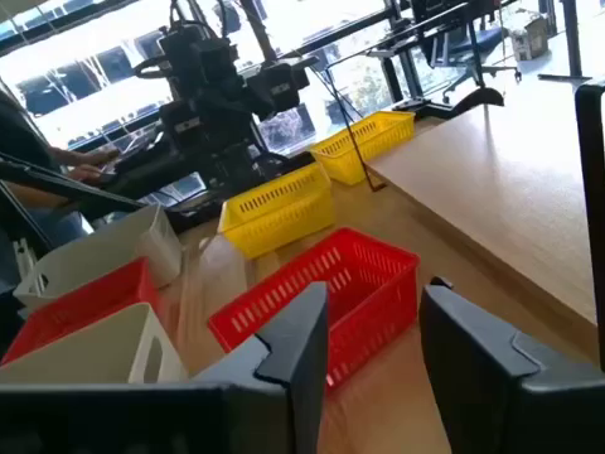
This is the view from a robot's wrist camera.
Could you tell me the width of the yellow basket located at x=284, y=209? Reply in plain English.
The yellow basket located at x=284, y=209 is roughly 14.2 cm across.
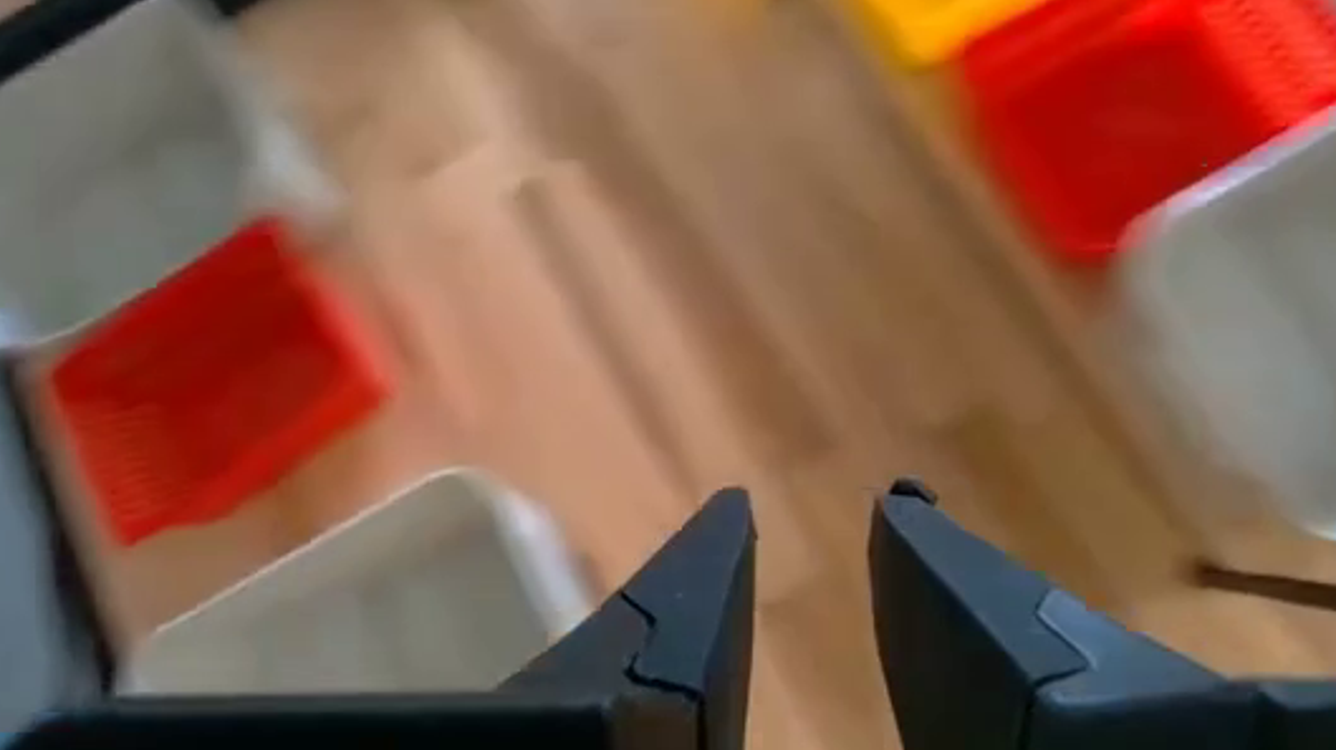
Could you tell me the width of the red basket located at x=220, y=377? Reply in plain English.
The red basket located at x=220, y=377 is roughly 15.6 cm across.
